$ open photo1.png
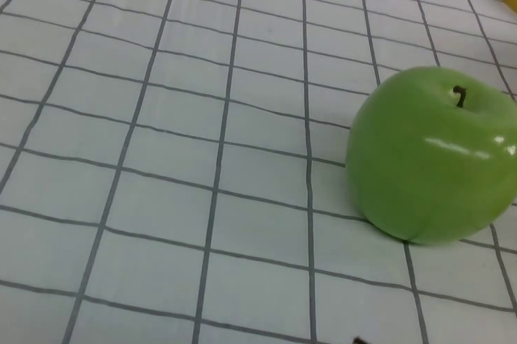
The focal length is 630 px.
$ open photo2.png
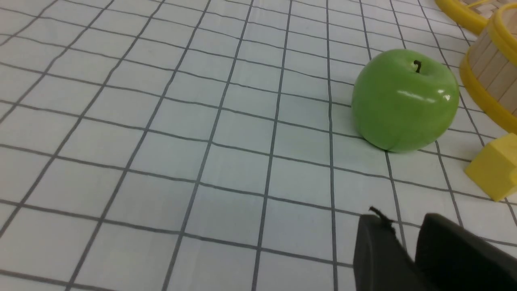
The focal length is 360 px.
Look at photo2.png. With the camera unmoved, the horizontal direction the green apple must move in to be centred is left.
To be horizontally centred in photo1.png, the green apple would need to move left.
